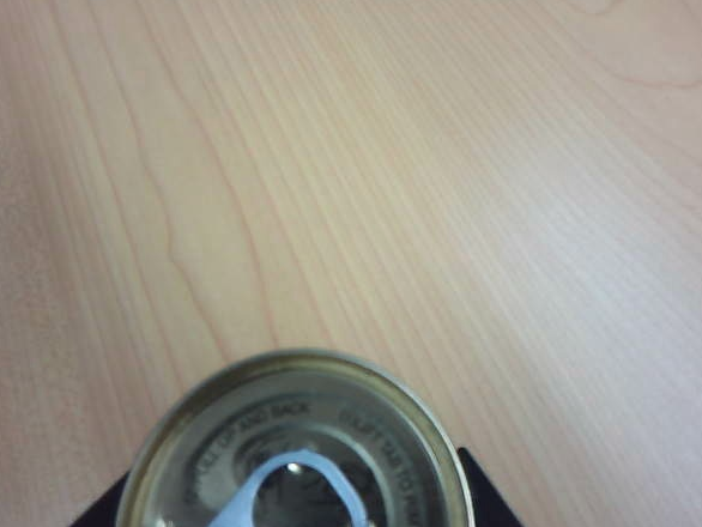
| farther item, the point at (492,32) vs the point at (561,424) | The point at (492,32) |
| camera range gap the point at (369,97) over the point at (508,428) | 5.5 cm |
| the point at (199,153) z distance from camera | 21.8 cm |
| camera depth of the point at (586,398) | 17.2 cm |
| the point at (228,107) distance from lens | 22.7 cm |
